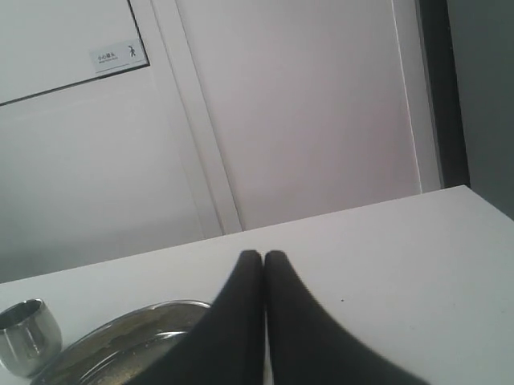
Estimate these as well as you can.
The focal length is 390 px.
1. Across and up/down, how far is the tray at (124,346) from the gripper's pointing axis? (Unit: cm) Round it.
16 cm left / 29 cm down
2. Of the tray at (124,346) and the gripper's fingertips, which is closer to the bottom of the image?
the tray at (124,346)
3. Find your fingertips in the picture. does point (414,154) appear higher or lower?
higher
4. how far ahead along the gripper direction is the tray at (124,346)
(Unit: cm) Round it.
28 cm
